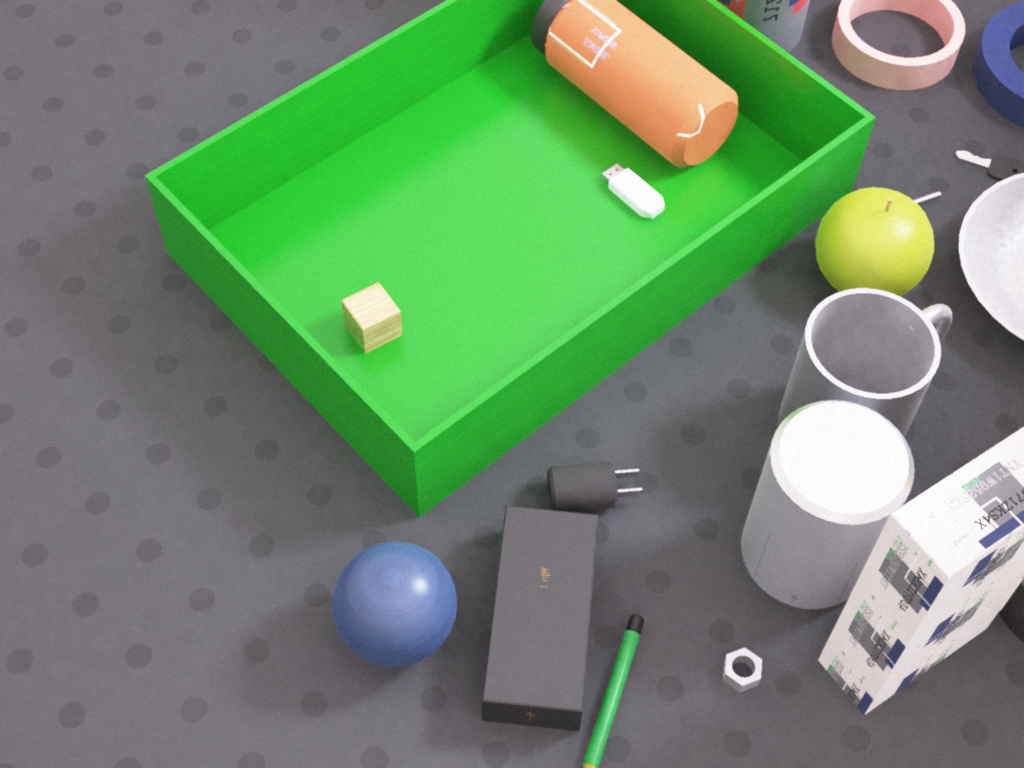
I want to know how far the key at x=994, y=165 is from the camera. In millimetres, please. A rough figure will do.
999
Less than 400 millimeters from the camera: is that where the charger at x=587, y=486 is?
no
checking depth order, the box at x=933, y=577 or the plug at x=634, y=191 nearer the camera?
box
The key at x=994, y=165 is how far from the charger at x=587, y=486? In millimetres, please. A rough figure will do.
395
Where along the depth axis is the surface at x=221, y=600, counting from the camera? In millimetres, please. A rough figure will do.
812
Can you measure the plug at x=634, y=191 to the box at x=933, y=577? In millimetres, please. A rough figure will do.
398
